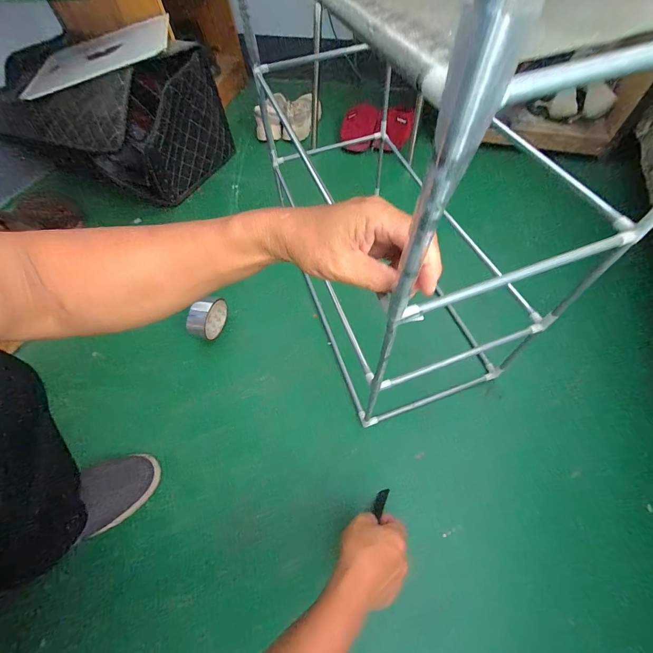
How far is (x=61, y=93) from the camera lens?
0.73 metres

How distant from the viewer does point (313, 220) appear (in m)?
0.25

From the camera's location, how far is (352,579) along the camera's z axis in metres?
0.33

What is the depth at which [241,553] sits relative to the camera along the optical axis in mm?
494

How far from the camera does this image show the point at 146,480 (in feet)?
1.76

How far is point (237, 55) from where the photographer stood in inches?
48.96

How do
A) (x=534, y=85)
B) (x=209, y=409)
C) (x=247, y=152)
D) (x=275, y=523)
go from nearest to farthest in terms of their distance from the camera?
(x=534, y=85) < (x=275, y=523) < (x=209, y=409) < (x=247, y=152)

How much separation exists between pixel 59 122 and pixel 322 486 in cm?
104.0

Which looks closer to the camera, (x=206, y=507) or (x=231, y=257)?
(x=231, y=257)

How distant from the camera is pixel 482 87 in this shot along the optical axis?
128 millimetres

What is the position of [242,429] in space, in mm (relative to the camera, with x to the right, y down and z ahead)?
(-162, 200, 601)

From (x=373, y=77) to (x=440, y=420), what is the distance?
1222 millimetres

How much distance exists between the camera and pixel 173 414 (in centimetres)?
62.7

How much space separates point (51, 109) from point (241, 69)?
858mm

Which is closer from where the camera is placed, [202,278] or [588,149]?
[202,278]

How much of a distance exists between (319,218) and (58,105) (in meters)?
0.92

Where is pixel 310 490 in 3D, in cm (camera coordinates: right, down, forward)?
(-2.7, 27.9, 52.7)

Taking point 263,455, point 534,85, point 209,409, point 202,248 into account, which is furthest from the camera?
point 209,409

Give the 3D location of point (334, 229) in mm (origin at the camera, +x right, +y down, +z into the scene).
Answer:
(6, -76, 244)

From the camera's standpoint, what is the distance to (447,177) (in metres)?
0.16

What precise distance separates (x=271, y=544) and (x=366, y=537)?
0.20 m

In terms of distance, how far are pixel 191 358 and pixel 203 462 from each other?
0.23m

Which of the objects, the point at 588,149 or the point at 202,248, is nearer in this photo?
the point at 202,248
